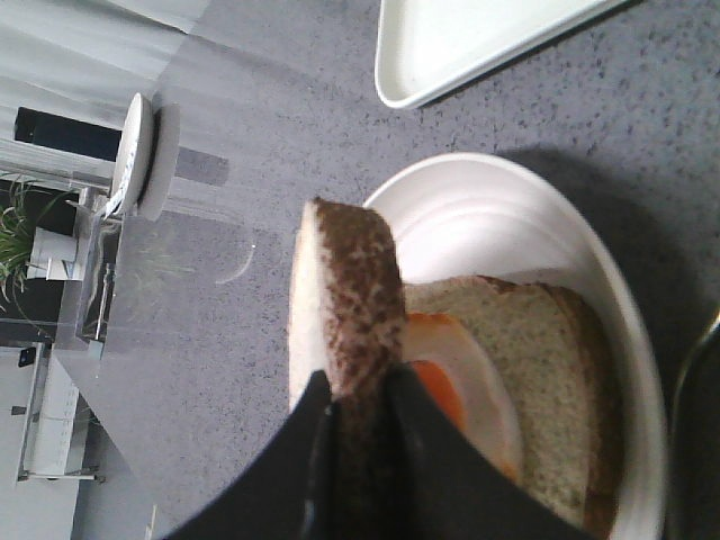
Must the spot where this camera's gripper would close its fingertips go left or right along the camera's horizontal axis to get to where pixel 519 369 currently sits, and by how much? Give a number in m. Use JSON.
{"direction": "right", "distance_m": 0.047}

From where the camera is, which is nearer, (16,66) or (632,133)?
(632,133)

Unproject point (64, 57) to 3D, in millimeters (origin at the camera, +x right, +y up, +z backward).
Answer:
(-505, 344, -966)

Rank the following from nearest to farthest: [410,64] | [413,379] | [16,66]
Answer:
[413,379] → [410,64] → [16,66]

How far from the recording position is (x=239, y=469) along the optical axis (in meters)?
0.376

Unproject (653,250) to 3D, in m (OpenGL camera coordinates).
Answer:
(0.088, 0.002, -0.166)

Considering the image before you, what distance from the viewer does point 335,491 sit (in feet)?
0.305

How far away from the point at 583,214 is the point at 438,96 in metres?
0.110

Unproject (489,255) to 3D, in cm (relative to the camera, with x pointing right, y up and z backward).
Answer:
(5.1, 0.0, -21.0)

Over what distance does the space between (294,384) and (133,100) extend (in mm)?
1012

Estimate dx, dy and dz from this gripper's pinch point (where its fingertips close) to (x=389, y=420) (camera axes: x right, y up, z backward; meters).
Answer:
(0.003, 0.003, 0.018)

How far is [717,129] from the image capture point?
0.156 meters

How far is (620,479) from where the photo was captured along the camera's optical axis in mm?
147

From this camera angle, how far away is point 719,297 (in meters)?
0.147

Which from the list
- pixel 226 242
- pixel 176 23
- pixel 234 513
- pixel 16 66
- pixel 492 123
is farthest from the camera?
pixel 16 66

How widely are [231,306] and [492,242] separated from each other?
0.949 ft

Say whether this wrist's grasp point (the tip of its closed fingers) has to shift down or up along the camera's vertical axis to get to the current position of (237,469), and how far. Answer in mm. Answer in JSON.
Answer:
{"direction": "down", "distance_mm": 112}

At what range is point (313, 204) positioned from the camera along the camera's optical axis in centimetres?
12.5

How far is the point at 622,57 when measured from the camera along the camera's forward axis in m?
0.188

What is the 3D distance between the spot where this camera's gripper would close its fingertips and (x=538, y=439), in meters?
0.069

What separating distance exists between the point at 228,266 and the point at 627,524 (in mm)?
381

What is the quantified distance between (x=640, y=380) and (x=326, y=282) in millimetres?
85

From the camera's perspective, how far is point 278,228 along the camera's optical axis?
39.8 centimetres

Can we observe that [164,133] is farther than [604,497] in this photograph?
Yes

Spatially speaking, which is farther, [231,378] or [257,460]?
[231,378]

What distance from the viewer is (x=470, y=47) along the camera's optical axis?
25.5cm

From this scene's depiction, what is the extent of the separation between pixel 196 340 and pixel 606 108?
1.385 feet
